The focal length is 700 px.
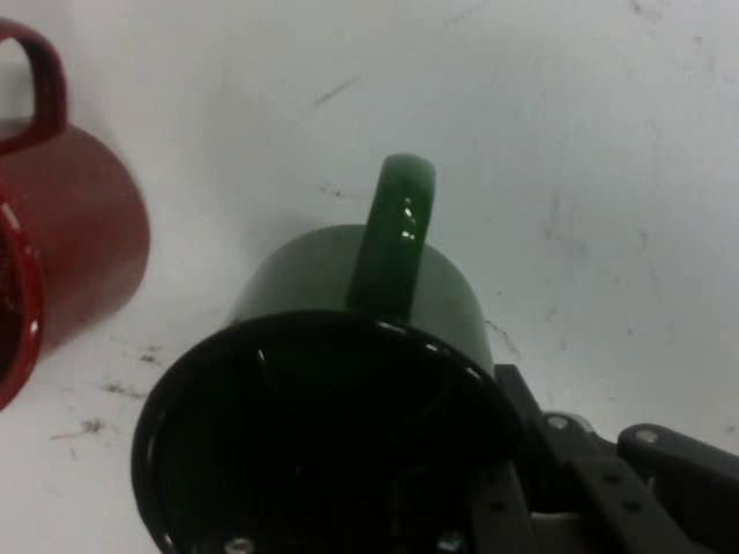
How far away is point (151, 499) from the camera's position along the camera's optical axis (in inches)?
5.44

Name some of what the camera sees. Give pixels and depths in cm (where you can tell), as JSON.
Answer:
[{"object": "red mug", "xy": [58, 255], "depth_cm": 21.2}, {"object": "green mug", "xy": [348, 359]}]

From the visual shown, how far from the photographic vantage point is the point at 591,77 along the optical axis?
0.256 meters

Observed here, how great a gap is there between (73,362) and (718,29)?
29.1 centimetres

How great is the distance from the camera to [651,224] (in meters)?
0.267

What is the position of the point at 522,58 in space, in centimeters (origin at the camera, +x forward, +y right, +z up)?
(25.7, 5.6, 8.0)

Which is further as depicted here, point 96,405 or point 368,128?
point 96,405

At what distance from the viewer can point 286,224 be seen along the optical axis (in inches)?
11.19

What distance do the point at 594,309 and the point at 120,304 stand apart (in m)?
0.191

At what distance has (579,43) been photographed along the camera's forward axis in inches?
9.96

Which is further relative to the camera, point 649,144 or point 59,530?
point 59,530

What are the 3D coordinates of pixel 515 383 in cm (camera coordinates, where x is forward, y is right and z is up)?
(15.9, 3.3, -2.5)

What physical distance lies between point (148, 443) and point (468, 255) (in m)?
0.171

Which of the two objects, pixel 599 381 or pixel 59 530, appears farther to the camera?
pixel 59 530

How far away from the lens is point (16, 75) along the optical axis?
281 millimetres

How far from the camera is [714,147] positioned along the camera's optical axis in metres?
0.257

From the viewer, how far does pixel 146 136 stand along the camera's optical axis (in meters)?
0.281

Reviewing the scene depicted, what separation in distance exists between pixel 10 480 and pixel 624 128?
1.028ft
